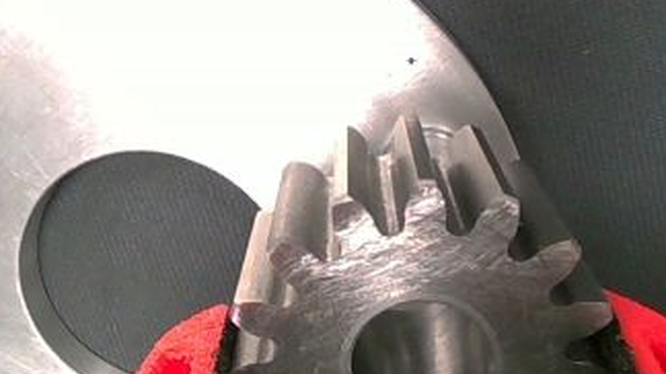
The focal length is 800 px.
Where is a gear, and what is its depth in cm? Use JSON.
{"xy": [410, 311], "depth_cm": 9.0}
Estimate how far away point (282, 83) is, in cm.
13.1
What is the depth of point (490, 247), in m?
0.080
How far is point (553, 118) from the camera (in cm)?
13.5
